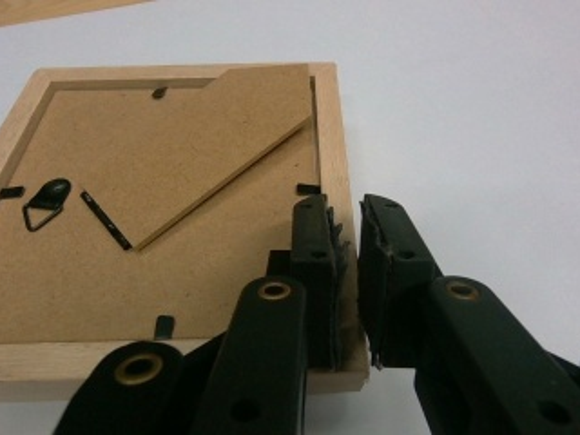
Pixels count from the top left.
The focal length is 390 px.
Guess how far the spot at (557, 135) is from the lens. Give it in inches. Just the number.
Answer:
6.7
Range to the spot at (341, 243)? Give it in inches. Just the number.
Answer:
3.9
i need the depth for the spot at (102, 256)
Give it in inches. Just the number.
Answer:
4.0
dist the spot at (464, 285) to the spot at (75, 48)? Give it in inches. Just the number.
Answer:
9.4
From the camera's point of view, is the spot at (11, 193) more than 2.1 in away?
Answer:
yes
